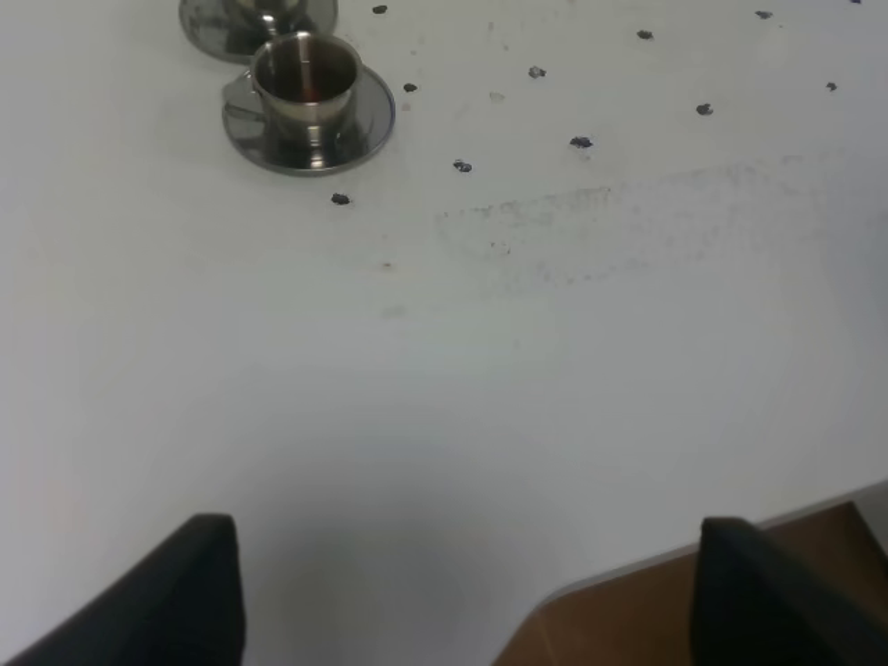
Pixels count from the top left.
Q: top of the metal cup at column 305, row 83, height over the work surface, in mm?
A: 40
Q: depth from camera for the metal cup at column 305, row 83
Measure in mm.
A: 464
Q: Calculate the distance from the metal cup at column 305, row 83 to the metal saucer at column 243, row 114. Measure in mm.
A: 38
